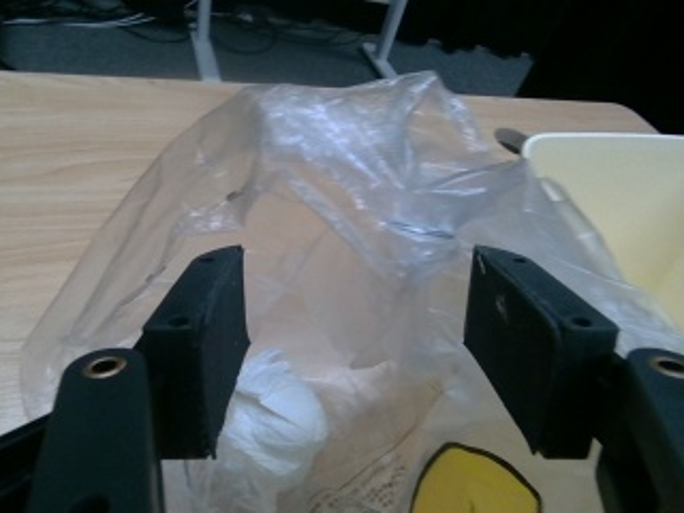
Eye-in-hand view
How much distance separates the camera from pixel (16, 214), in cm?
Answer: approximately 26.2 centimeters
Judging from the image, how far is pixel (526, 50) from pixel (16, 214), in cm?
Answer: approximately 283.2 centimeters
Please report the distance between the lens and pixel (595, 161). (Unit: cm)
Answer: approximately 20.6 centimeters
What's the distance from my viewpoint to pixel (582, 120), in cm?
Answer: approximately 56.7 centimeters
Estimate the depth separation of pixel (526, 50) relative to pixel (182, 355). (Unit: cm)
Answer: approximately 251.4 centimeters
depth check: pixel (499, 52) beyond pixel (189, 313)?
Answer: yes
